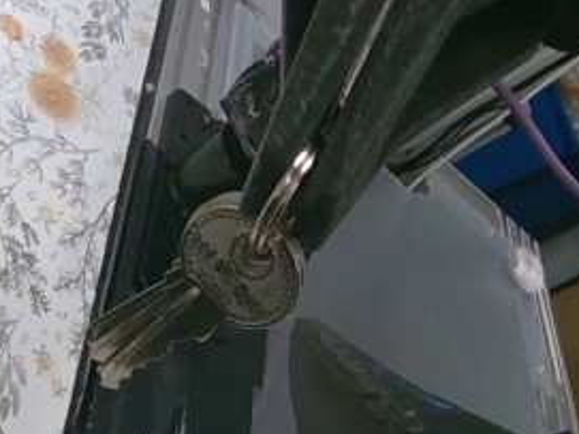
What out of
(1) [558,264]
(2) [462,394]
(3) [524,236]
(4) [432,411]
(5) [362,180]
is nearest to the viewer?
(4) [432,411]

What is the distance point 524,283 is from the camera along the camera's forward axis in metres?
1.00

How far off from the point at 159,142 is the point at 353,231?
9.26 inches

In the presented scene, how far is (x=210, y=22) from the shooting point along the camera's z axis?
74.5 centimetres

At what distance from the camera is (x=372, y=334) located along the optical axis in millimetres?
705

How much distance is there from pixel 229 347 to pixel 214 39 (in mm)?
302

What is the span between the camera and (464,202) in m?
0.99

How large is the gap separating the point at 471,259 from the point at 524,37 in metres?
0.78

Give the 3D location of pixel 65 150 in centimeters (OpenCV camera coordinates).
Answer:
(-14.4, -4.3, 52.6)

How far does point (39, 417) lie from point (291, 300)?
0.33 meters

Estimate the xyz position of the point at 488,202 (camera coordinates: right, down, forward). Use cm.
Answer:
(23.0, -1.7, 105.2)

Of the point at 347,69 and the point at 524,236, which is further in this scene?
the point at 524,236

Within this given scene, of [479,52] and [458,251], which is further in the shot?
[458,251]

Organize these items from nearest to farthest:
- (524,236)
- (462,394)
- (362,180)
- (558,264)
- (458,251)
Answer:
(362,180)
(462,394)
(458,251)
(524,236)
(558,264)

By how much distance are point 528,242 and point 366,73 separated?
3.329 feet

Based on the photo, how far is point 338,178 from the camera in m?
0.12

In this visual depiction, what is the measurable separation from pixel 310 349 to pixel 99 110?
0.47 meters

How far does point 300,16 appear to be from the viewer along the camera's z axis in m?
0.16

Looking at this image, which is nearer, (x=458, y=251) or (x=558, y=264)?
(x=458, y=251)

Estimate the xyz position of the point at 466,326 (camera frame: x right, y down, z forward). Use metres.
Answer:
(0.166, 0.105, 0.846)

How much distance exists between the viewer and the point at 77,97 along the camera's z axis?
0.56 metres

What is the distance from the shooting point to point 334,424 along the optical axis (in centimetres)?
11.4

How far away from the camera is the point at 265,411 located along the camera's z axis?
55.7 centimetres
